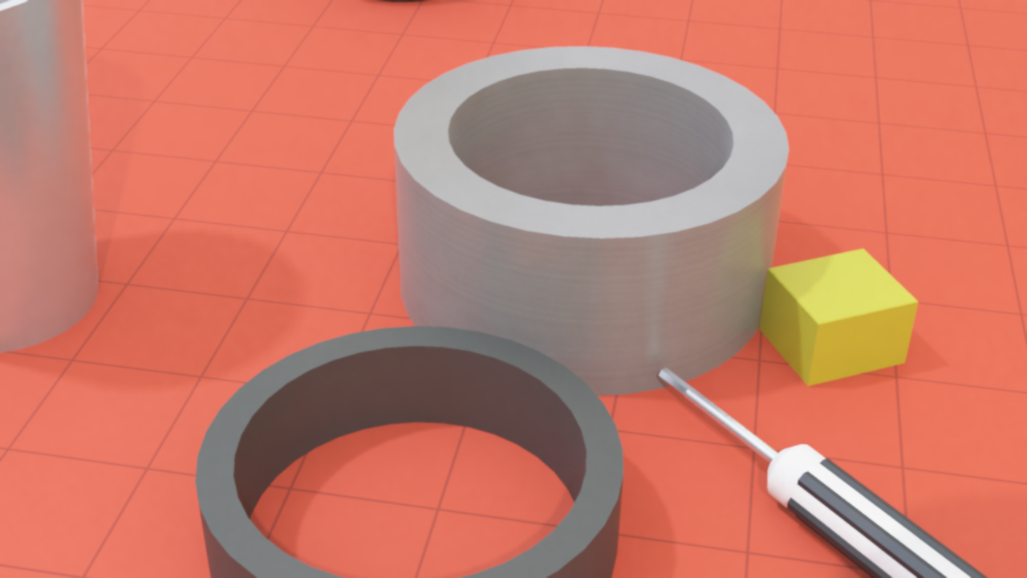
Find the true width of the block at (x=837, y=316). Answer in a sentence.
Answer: I'd put it at 4.1 centimetres.
